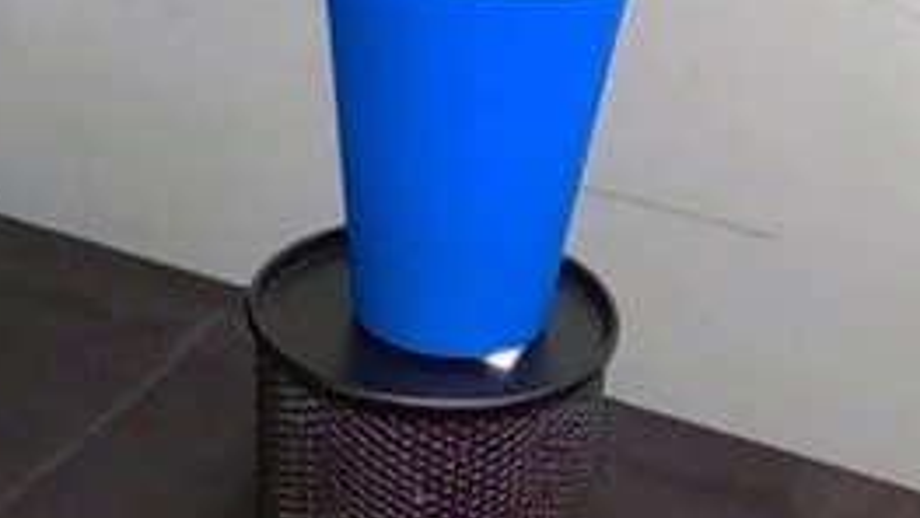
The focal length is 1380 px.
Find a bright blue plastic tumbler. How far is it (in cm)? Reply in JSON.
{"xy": [477, 29], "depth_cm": 25.0}
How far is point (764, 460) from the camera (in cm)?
44.3
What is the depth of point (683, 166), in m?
0.711
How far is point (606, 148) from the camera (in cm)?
72.6
